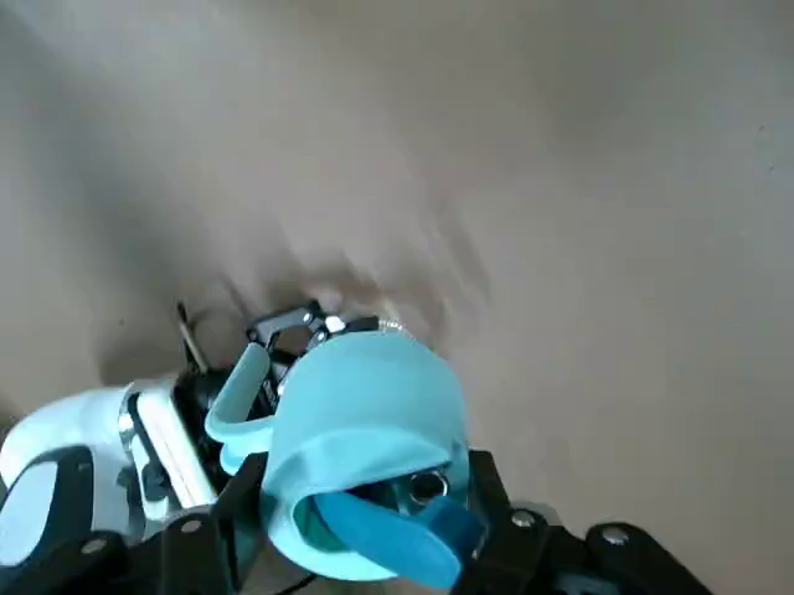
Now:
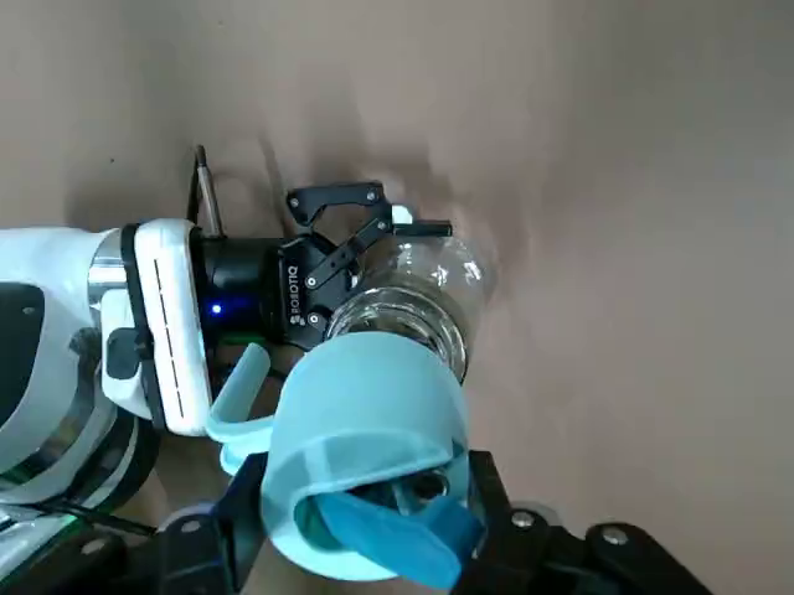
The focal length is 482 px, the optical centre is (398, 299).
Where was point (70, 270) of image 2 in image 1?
[105, 426]
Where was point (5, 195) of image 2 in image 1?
[52, 366]
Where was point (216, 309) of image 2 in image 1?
hidden
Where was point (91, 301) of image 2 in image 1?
[124, 445]
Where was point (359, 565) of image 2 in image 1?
moved
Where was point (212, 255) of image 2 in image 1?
[203, 388]
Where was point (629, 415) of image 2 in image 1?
[579, 429]
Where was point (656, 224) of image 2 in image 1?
[545, 272]
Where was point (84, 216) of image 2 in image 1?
[112, 368]
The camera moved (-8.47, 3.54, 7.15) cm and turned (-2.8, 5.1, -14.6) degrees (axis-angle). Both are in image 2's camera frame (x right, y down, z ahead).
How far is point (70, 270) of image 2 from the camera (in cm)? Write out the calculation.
In image 1: (105, 426)
Lens distortion: small
Corrected for the turn = (105, 426) rotated by (2.8, -5.1, 14.6) degrees = (24, 321)
Shift in y = 321 - 270 = 51 px
Pixels from centre = 321 - 299 = 22 px
Depth = (focal length * move down - pixels from centre * move ahead) / shift = (482 * 3.54 - 22 * 7.15) / 51 = (1706.28 - 157.3) / 51 = 1548.98 / 51 = 30.4 cm
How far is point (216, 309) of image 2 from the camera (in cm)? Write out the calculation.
In image 1: hidden, so can't triangulate
Depth by eye ≈ 29.3 cm
